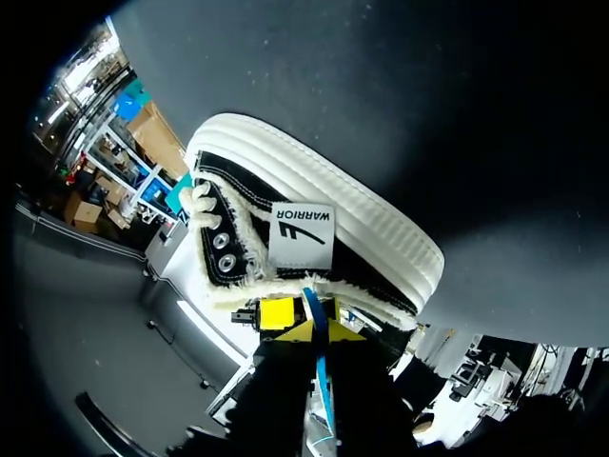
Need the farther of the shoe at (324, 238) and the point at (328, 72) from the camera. the shoe at (324, 238)
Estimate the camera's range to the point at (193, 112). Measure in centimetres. 17.2 cm
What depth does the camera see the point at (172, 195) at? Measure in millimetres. 444 mm
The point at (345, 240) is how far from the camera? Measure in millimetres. 109 mm
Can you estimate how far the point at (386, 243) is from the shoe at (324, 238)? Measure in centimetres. 3.5 cm
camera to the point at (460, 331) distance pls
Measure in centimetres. 19.3 cm
